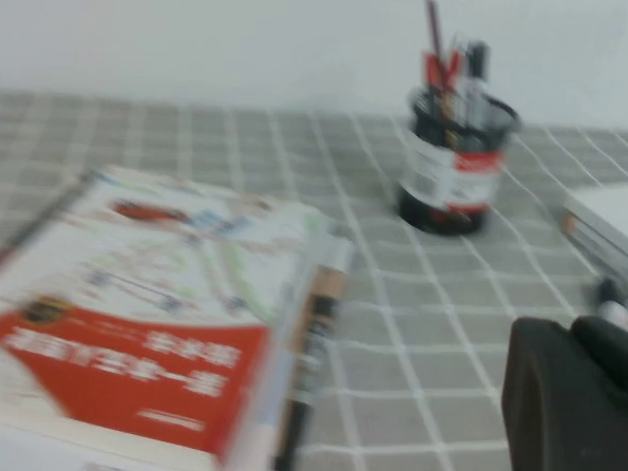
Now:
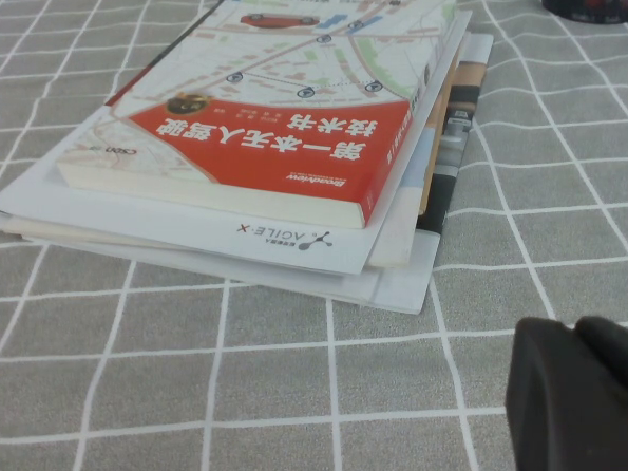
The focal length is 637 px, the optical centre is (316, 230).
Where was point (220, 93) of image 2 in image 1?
[80, 298]
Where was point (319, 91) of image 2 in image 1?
[182, 304]
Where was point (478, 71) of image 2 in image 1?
[337, 280]
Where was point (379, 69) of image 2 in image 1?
[243, 283]
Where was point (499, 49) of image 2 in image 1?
[357, 256]
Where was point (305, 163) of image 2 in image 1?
[161, 396]
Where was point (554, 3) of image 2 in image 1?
[406, 213]
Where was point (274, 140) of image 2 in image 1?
[131, 364]
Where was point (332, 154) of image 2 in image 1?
[189, 387]
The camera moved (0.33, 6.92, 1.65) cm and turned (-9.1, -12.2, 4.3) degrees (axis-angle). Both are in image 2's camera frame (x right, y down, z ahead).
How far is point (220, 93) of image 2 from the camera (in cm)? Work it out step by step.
Match in image 1: (80, 298)
Lens distortion: small
Corrected for the turn = (80, 298) rotated by (9.1, 12.2, -4.3) degrees = (228, 207)
Shift in y = 207 − 93 = 114 px
Pixels from centre = 207 − 230 = -23 px
Depth = (focal length × move down − pixels from centre × move ahead) ÷ shift = (637 × 6.92 − (-23) × 1.65) ÷ 114 = (4408.04 − (-37.95)) ÷ 114 = 4445.99 ÷ 114 = 39.0 cm
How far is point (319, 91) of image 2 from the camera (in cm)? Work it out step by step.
Match in image 1: (182, 304)
Lens distortion: small
Corrected for the turn = (182, 304) rotated by (9.1, 12.2, -4.3) degrees = (322, 206)
Shift in y = 206 − 91 = 115 px
Pixels from centre = 206 − 230 = -24 px
Depth = (focal length × move down − pixels from centre × move ahead) ÷ shift = (637 × 6.92 − (-24) × 1.65) ÷ 115 = (4408.04 − (-39.6)) ÷ 115 = 4447.64 ÷ 115 = 38.7 cm
